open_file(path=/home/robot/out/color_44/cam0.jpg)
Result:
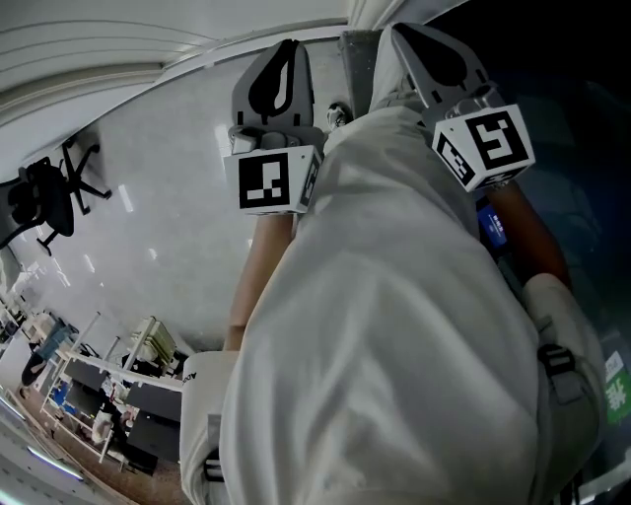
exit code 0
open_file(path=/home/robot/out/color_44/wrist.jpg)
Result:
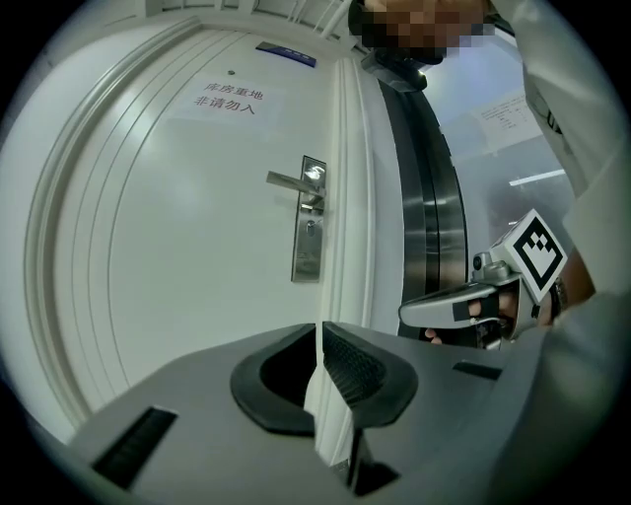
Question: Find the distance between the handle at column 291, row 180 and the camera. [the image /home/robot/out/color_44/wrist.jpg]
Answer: 27.3 cm or so.

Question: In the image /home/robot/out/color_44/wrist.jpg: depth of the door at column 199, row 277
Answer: 24.9 cm.

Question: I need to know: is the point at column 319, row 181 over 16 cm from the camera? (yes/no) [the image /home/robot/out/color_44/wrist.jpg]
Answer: yes

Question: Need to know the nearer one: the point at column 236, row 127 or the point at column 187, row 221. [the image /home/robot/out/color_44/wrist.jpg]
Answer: The point at column 187, row 221.

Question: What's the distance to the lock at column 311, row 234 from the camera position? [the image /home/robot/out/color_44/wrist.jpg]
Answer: That's 34.9 cm.

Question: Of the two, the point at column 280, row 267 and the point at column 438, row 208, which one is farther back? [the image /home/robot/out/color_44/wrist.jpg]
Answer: The point at column 438, row 208, by depth.

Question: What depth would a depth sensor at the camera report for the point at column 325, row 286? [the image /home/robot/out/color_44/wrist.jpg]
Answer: About 35.4 cm.

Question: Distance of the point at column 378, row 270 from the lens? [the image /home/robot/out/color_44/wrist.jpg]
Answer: It's 40.5 cm away.

